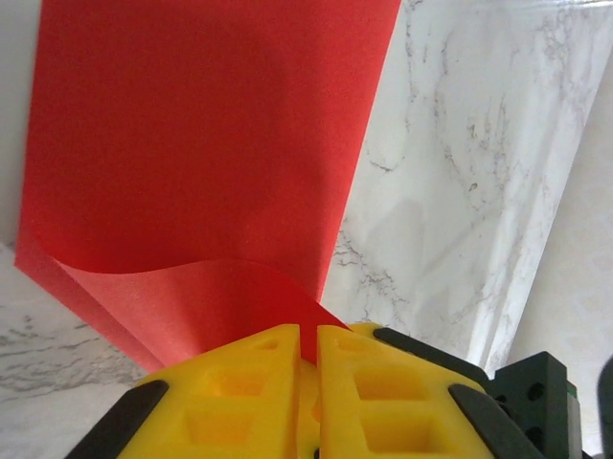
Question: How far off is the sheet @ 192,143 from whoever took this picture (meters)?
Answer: 0.087 meters.

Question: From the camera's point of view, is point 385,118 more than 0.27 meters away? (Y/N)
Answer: N.

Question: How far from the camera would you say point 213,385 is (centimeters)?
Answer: 7.0 centimeters.

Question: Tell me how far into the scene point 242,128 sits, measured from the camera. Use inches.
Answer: 3.8 inches.

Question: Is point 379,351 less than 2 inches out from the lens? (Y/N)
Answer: N.

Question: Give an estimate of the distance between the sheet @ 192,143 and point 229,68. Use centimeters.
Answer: 2.0 centimeters.

